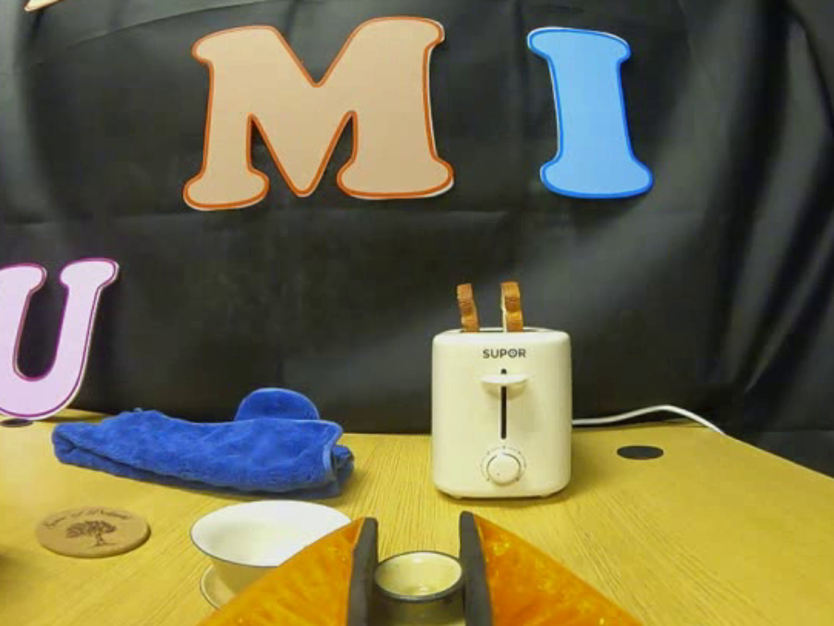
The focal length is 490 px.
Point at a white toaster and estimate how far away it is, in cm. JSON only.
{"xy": [503, 376], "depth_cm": 41.3}
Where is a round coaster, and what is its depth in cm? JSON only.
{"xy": [86, 532], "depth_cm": 27.9}
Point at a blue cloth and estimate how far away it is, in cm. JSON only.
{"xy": [271, 452], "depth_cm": 44.5}
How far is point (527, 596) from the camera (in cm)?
9.4
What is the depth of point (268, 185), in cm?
62.6
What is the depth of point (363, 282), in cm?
66.5
